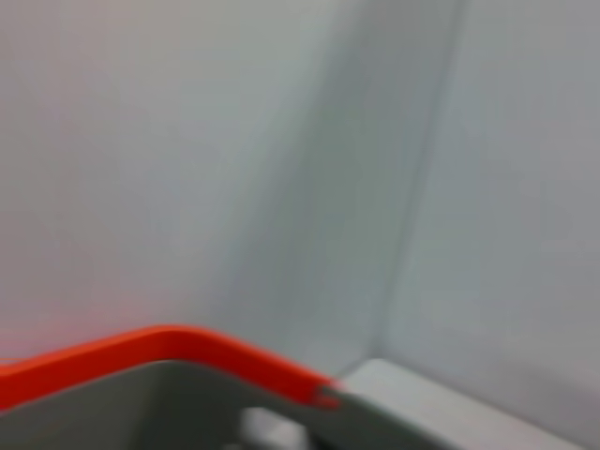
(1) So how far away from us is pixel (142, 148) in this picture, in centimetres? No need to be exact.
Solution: ~39 centimetres
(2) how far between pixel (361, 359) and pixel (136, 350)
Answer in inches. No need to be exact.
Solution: ~23 inches
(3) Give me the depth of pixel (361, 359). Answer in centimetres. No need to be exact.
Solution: ~93 centimetres
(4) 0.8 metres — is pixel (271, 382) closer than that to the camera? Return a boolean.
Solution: true
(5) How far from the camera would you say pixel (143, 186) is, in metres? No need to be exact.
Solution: ~0.40 metres
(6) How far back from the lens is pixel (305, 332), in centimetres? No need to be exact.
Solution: ~71 centimetres
